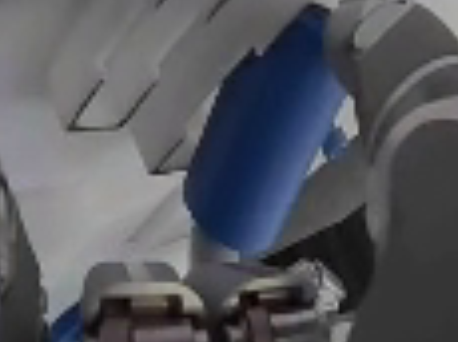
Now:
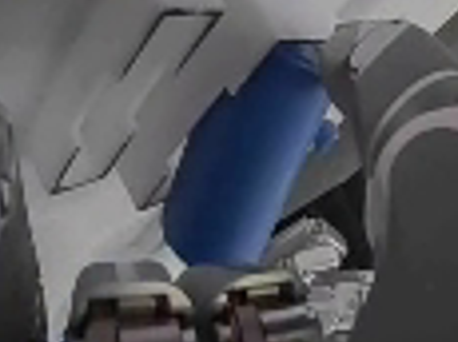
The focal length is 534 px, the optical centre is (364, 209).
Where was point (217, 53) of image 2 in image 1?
[246, 10]
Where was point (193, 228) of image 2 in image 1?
[213, 198]
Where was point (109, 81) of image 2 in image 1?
[143, 9]
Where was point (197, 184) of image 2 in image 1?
[219, 148]
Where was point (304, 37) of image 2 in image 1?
[328, 5]
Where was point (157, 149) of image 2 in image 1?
[176, 108]
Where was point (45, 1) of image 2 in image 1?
out of view
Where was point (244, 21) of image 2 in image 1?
out of view
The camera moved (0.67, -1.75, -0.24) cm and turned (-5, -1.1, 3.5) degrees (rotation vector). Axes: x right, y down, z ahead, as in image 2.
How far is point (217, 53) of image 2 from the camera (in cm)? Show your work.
Same point in image 1: (246, 10)
Lens distortion: too large to triangulate
Depth ≈ 12.1 cm
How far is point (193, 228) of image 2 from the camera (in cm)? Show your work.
Same point in image 1: (213, 198)
Lens distortion: too large to triangulate
Depth ≈ 13.7 cm
